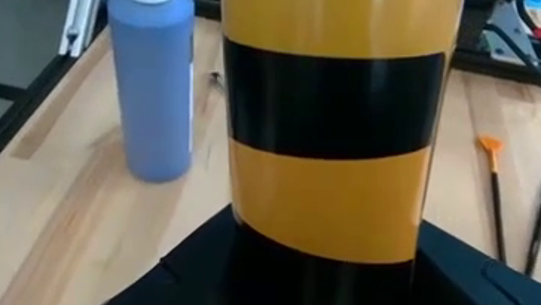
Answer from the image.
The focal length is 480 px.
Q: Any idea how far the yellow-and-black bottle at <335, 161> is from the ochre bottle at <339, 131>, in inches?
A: 0.2
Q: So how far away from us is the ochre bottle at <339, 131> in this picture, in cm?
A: 6.6
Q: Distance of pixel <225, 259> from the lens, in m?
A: 0.076
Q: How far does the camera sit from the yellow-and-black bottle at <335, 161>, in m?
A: 0.068
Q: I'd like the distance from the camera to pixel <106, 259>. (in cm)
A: 31.1
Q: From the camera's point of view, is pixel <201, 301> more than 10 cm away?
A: Nope.
